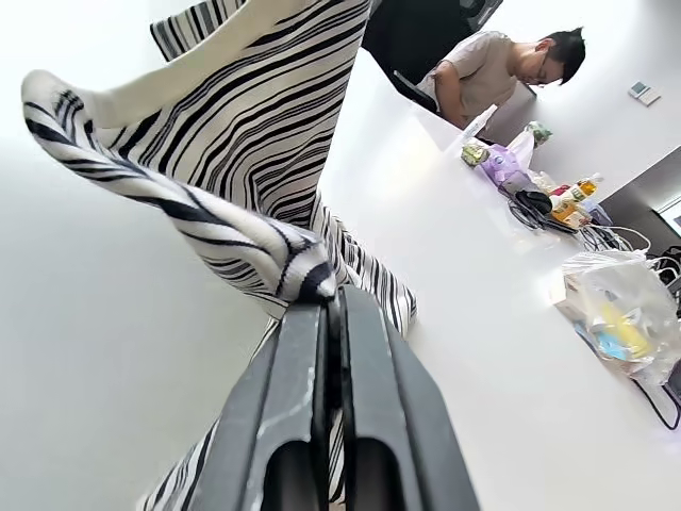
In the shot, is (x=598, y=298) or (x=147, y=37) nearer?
(x=147, y=37)

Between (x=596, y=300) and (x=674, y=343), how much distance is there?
153 mm

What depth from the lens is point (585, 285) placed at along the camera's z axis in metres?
0.57

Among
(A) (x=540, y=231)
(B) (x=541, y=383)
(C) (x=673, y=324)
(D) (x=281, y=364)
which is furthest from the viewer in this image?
(A) (x=540, y=231)

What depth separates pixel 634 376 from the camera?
1.858 ft

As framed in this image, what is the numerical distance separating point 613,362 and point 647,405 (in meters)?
0.10

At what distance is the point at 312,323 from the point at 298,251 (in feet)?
0.07

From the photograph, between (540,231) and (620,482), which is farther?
(540,231)

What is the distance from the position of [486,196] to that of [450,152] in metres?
0.15

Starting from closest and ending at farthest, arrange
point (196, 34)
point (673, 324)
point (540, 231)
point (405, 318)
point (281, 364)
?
point (281, 364)
point (196, 34)
point (405, 318)
point (673, 324)
point (540, 231)

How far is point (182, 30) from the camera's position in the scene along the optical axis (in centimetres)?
13.1

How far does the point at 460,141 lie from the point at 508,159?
0.14 metres

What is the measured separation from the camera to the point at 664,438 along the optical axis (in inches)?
20.01

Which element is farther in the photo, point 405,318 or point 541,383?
point 541,383

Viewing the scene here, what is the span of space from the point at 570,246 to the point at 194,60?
1107mm

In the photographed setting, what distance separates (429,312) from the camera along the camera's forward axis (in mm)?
349

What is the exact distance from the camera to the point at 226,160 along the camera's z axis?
0.445ft

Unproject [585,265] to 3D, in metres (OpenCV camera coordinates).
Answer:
(0.428, -0.016, 0.561)

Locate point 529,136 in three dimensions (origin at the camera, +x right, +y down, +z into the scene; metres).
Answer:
(0.538, -0.390, 0.914)

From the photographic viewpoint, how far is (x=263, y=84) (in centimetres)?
12.2

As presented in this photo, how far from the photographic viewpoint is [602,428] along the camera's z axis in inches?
16.18

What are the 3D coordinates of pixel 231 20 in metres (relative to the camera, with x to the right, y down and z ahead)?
(-0.036, -0.085, 0.108)

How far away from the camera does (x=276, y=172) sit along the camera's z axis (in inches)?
5.93
